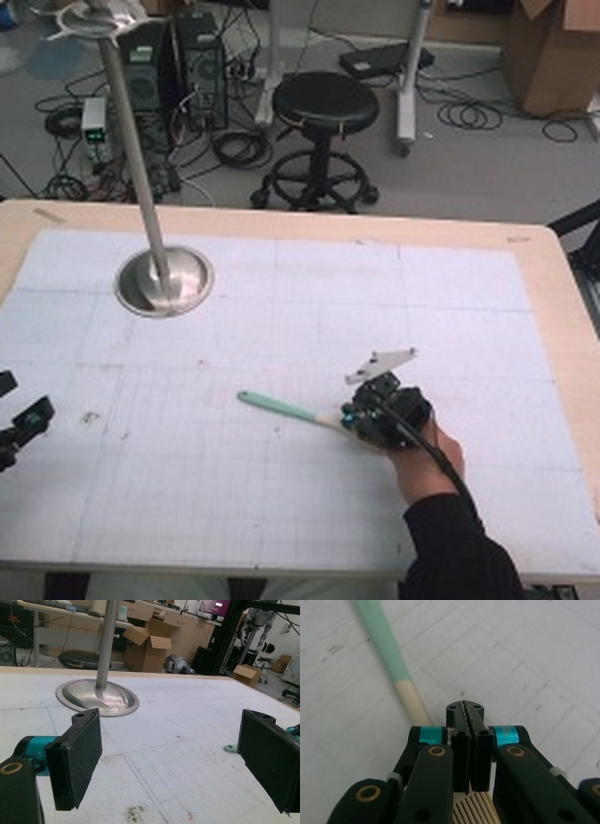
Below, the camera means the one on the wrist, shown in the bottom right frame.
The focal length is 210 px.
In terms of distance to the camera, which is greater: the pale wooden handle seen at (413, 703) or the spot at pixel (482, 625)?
spot at pixel (482, 625)
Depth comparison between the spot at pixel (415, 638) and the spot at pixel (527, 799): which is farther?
spot at pixel (415, 638)
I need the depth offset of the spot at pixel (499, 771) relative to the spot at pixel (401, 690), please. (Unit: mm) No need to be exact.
-47
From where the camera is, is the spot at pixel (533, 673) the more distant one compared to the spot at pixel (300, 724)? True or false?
True
